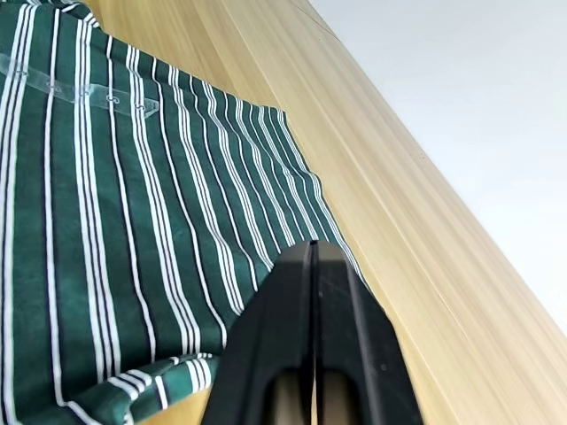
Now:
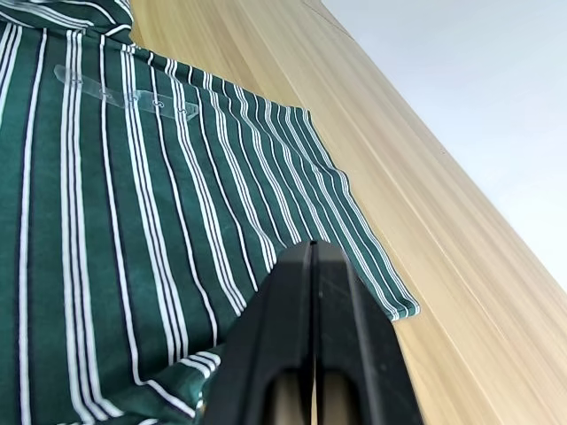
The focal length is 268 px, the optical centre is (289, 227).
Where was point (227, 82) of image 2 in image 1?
[195, 78]
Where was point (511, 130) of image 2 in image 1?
[487, 137]
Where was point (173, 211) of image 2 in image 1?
[118, 214]
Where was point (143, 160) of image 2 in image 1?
[90, 159]
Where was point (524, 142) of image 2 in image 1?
[499, 150]
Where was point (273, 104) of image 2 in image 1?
[245, 102]
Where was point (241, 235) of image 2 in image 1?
[195, 240]
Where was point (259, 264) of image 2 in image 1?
[213, 272]
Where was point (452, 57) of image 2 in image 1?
[433, 62]
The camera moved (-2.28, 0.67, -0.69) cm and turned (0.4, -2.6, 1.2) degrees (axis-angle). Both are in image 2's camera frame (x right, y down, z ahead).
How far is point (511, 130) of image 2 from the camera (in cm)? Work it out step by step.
Same point in image 1: (487, 137)
Lens distortion: small
Without the rotation = (487, 137) rotated by (-0.4, 2.6, -1.2) degrees = (504, 132)
Disparity in x = 504 - 511 = -7 px, too small to triangulate
Depth ~ 62.8 cm
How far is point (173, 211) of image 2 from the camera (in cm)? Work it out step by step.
Same point in image 1: (118, 214)
Lens distortion: small
Without the rotation = (118, 214) rotated by (-0.4, 2.6, -1.2) degrees = (134, 220)
Disparity in x = 134 - 173 = -39 px
Pixels from centre = 134 - 289 = -155 px
Depth = (focal length * move right - pixels from centre * move ahead) / disparity = (268 * (-2.28) - (-155) * (-0.69)) / (-39) = (-611.04 - 106.95) / (-39) = -717.99 / (-39) = 18.4 cm
